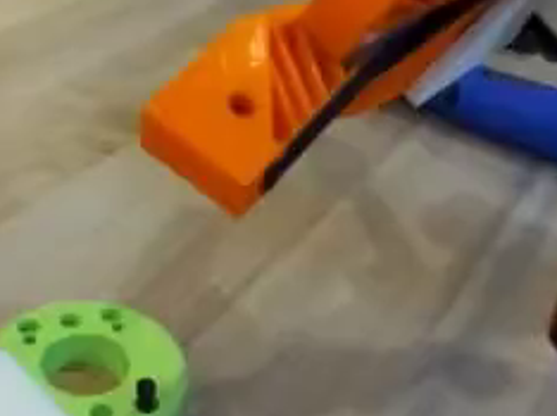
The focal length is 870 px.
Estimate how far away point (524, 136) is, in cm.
58.6
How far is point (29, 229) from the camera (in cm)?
48.7
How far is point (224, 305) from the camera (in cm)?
44.7
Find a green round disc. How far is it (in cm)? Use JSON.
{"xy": [91, 348], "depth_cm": 39.4}
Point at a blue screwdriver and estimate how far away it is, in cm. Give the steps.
Position in the image: (520, 112)
Opposite edges: (529, 151), (552, 86)
Size in pixels = sqrt((552 - 529)**2 + (151 - 86)**2) = 69 px
Actual size ~ 4.5 cm
Depth = focal length * actual size / size in pixels = 870 * 4.5 / 69 = 56.7 cm
